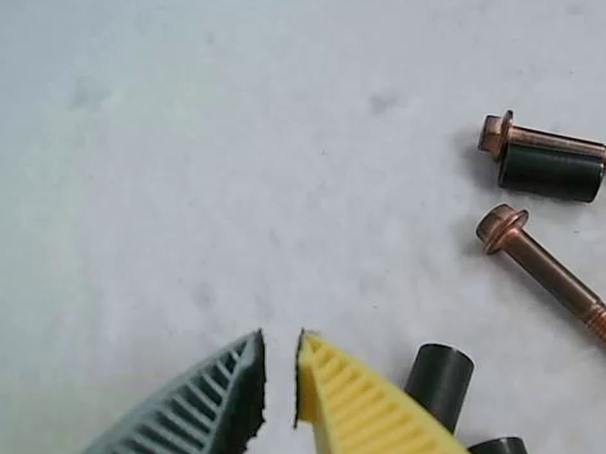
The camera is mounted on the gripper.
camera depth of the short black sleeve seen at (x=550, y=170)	8 inches
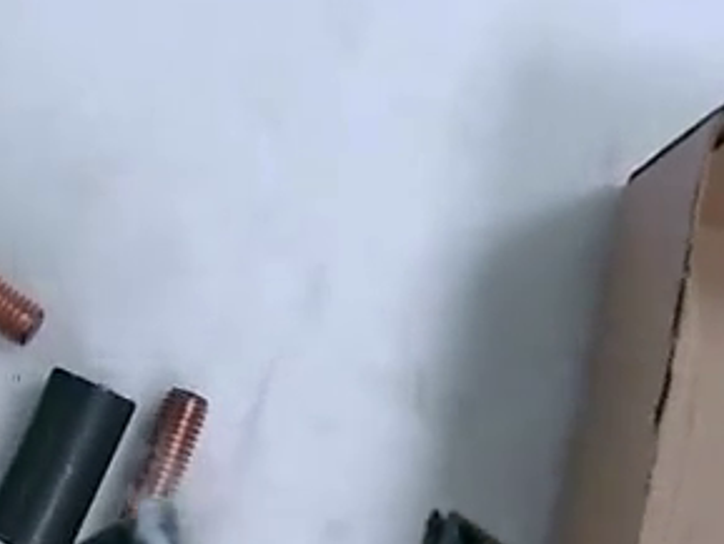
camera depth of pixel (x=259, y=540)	9 inches
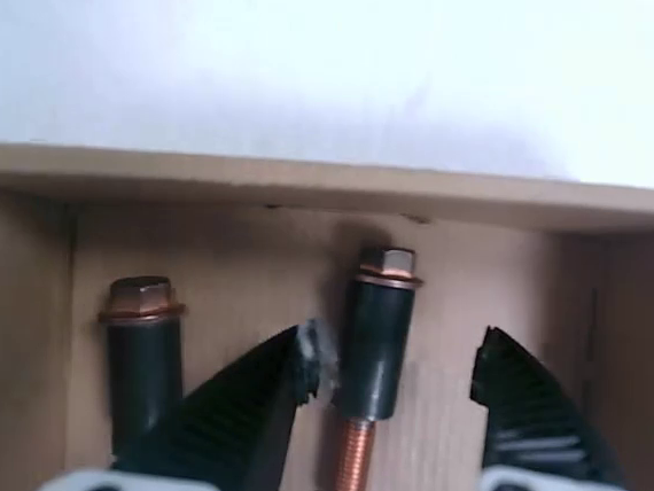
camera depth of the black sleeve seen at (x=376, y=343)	5 inches
